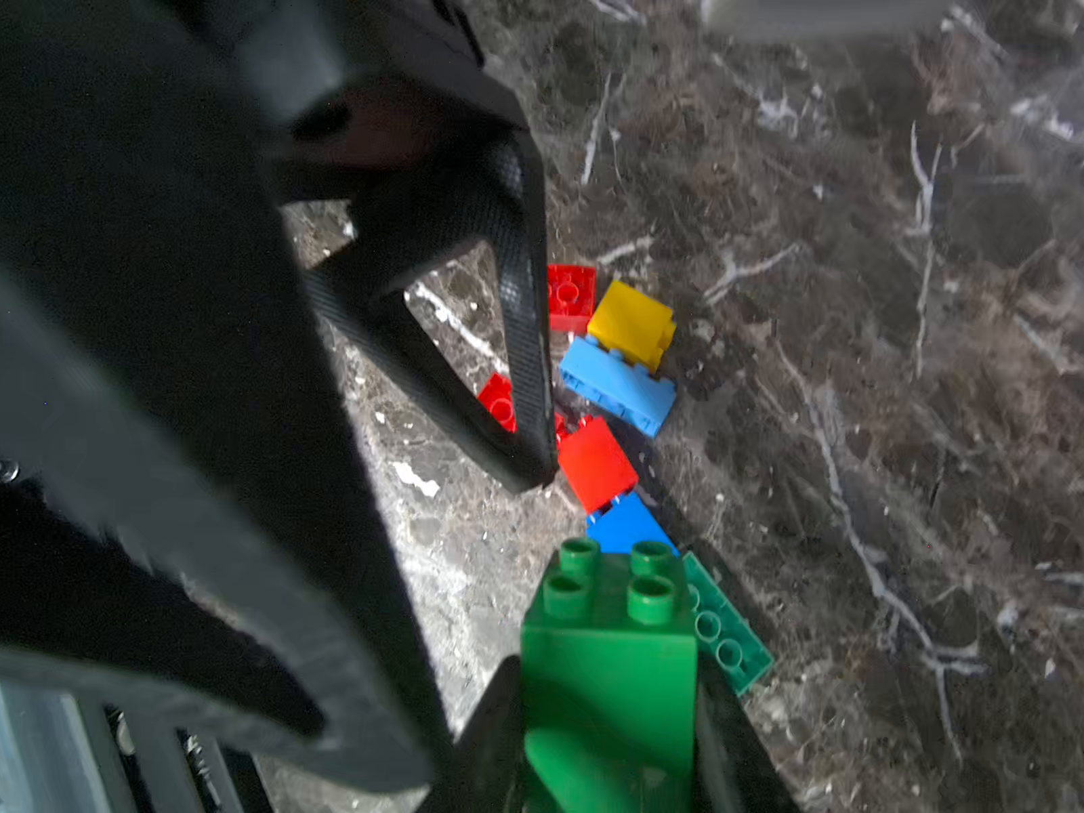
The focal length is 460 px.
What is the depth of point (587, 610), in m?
0.09
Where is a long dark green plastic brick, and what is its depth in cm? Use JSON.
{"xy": [725, 636], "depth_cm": 23.8}
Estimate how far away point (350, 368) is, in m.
0.28
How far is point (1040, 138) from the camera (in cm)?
31.1
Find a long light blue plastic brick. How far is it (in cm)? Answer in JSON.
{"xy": [617, 385], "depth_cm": 24.6}
